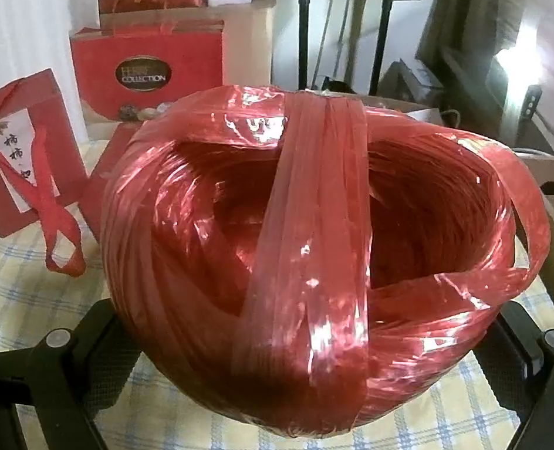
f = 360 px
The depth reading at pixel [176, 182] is 0.091m.
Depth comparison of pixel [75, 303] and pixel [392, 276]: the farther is pixel [75, 303].
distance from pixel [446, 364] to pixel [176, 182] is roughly 0.078m
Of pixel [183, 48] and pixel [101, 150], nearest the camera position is pixel [101, 150].
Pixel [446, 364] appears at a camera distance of 0.070m.
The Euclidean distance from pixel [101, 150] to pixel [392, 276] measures 0.409m.
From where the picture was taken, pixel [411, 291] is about 0.071m away.
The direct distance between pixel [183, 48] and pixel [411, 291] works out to 0.659m.
